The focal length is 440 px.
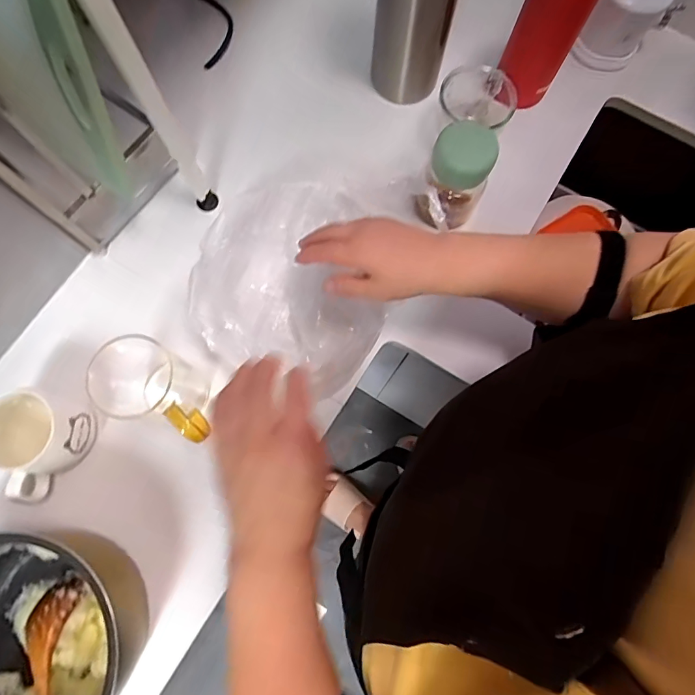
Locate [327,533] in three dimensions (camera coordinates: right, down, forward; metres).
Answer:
(-0.055, 0.518, 1.221)

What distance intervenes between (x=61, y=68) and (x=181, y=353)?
29.6 cm

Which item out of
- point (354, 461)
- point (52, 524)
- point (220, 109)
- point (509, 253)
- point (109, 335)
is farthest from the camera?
point (354, 461)

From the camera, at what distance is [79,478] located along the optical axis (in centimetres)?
48.5

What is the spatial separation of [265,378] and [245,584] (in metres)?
0.138

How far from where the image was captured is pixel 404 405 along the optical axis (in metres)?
1.062

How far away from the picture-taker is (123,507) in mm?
489

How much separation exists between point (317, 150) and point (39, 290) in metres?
0.393

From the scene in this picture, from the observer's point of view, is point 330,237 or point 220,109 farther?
point 220,109

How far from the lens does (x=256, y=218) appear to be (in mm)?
508

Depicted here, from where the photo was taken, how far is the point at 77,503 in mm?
480

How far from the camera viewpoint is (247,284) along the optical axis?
0.528m

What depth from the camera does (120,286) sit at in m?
0.548

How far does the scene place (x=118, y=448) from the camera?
0.497 metres

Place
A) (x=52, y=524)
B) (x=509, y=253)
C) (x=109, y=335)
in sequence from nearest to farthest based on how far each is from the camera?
(x=509, y=253) < (x=52, y=524) < (x=109, y=335)

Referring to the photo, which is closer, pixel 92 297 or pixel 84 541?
pixel 84 541

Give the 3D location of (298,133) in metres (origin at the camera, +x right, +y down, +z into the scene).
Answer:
(-0.065, -0.286, 0.586)

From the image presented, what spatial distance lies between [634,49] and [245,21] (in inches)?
21.57

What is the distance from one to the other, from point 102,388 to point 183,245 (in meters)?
0.200

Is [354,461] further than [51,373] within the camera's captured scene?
Yes

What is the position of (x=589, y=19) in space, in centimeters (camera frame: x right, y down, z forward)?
(29.5, -39.9, 53.5)

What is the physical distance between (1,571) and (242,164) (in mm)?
540

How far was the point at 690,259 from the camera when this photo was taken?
1.070ft
